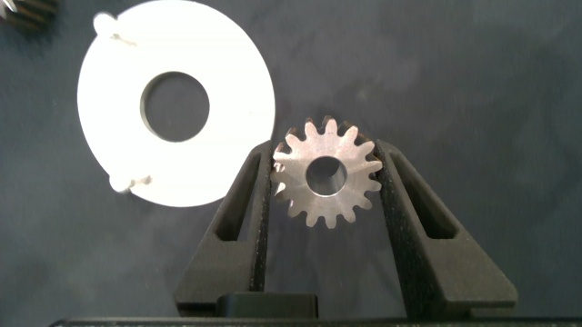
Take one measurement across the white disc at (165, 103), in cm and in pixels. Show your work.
Real size ≈ 14.2 cm
Edges: (78, 103), (274, 103)
Size in pixels = 274 - 78 = 196 px
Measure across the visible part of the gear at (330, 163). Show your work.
Real size ≈ 3.6 cm
Edges: (306, 212), (350, 124)
Size in pixels = sqrt((350 - 306)^2 + (212 - 124)^2) = 98 px
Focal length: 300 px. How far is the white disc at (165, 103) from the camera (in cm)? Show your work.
Depth = focal length * real size / size in pixels = 300 * 14.2 / 196 = 21.7 cm
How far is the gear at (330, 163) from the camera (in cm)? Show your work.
Depth = focal length * real size / size in pixels = 300 * 3.6 / 98 = 11.0 cm
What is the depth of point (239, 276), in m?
0.067
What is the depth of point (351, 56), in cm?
20.2
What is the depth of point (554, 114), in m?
0.200
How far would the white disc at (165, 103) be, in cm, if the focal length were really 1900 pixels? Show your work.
Depth = focal length * real size / size in pixels = 1900 * 14.2 / 196 = 137.7 cm
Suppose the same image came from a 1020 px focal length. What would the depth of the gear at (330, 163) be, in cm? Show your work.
Depth = focal length * real size / size in pixels = 1020 * 3.6 / 98 = 37.5 cm
